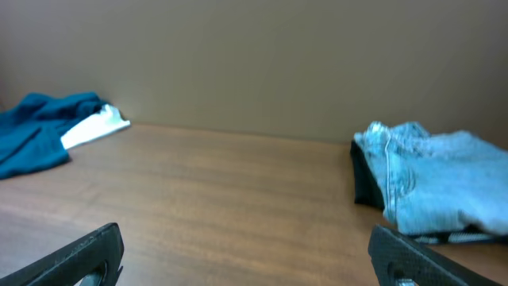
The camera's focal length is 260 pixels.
the white garment real-world length - 15.5cm
the white garment-the jeans closer to camera - the jeans
the white garment near <105, 122> ↔ the jeans near <440, 173> distance - 72.7cm
